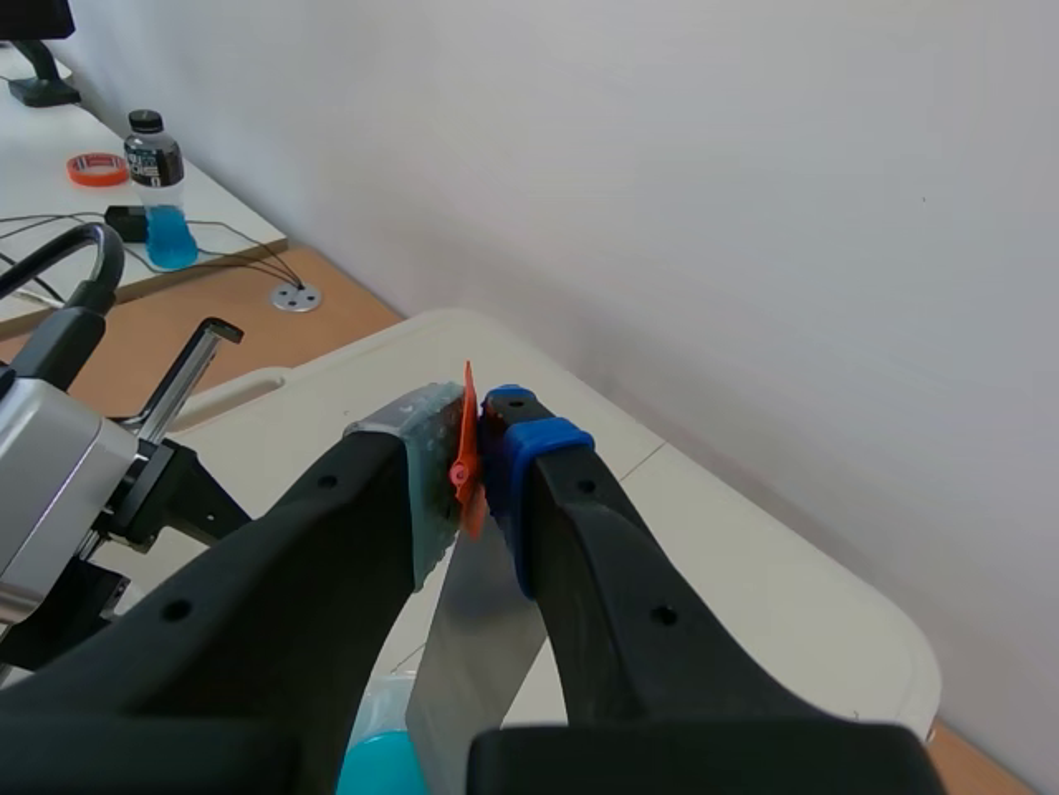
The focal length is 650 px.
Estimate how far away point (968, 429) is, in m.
0.56
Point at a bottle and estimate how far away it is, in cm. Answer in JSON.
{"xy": [153, 153], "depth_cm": 85.0}
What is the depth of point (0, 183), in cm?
103.6
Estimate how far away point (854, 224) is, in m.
0.54
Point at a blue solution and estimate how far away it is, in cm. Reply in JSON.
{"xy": [171, 244], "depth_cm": 95.5}
